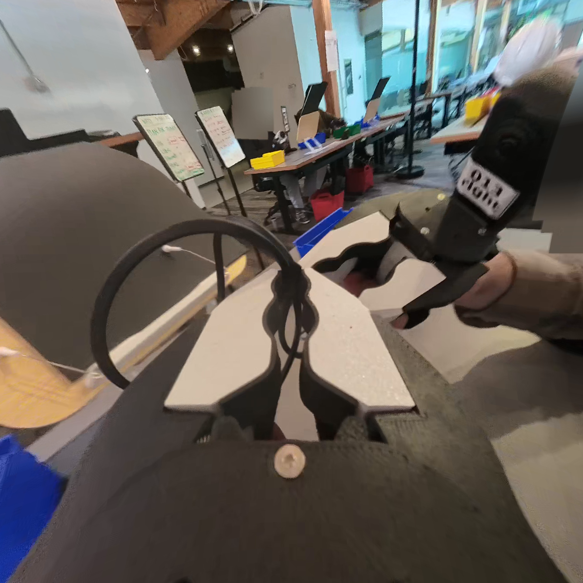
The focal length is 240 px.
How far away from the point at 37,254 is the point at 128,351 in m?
0.170

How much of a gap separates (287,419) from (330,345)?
314mm

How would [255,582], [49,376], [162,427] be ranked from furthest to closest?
[49,376] → [162,427] → [255,582]

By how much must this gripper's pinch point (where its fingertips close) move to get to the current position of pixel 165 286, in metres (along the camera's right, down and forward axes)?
(-0.173, 0.004, 0.193)

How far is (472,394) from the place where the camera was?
31.4cm

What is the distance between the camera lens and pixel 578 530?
0.685 feet

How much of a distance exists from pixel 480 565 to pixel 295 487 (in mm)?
30

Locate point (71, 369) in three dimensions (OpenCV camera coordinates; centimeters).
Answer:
(-22.0, 7.8, 24.4)

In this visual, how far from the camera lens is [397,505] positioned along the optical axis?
4.3 cm

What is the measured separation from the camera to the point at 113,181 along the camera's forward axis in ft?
1.292

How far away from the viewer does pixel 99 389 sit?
0.868 ft

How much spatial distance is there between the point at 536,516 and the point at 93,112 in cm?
502.6

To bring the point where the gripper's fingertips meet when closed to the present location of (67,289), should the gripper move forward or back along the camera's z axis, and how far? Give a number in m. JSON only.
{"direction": "forward", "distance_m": 0.146}

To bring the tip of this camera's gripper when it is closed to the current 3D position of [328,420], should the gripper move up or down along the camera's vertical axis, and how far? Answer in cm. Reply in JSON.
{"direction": "down", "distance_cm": 4.9}

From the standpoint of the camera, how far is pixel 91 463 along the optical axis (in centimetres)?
5.2

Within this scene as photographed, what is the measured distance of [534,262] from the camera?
23.5 centimetres

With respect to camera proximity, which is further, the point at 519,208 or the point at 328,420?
the point at 519,208

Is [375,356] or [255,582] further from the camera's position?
[375,356]

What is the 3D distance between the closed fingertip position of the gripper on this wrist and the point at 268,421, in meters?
0.276

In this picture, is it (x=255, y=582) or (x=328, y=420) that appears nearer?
(x=255, y=582)

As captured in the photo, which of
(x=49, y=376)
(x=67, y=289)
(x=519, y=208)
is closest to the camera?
(x=519, y=208)

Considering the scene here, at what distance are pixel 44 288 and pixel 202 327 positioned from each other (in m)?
0.317

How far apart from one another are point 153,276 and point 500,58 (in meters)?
1.800

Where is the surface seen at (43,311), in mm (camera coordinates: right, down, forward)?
(-273, 23, 270)

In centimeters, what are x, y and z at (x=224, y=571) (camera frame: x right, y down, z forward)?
(-1.0, 4.2, 3.7)

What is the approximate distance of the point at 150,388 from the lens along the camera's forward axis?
6.7 cm

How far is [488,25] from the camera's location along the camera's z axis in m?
4.649
